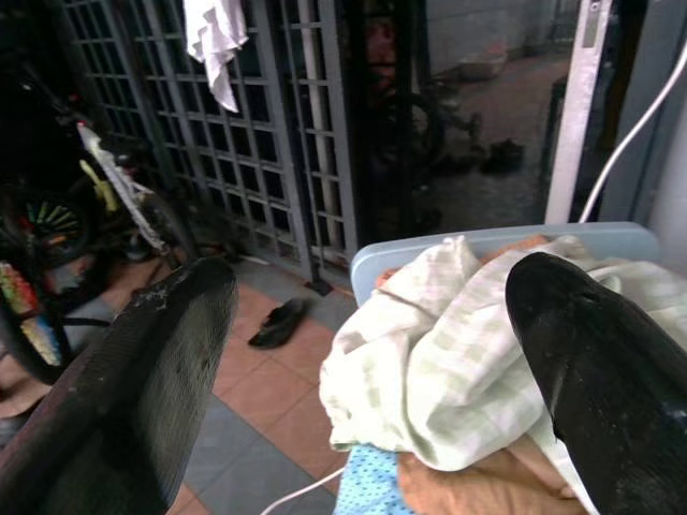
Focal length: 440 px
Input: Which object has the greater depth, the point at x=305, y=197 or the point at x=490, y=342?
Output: the point at x=305, y=197
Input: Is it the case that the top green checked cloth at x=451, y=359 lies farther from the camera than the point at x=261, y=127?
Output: no
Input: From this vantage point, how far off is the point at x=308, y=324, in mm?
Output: approximately 1351 mm
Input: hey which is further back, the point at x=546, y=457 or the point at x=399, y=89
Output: the point at x=399, y=89
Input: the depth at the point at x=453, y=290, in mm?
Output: approximately 365 mm
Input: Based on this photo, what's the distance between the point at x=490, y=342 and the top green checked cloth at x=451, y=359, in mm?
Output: approximately 28 mm
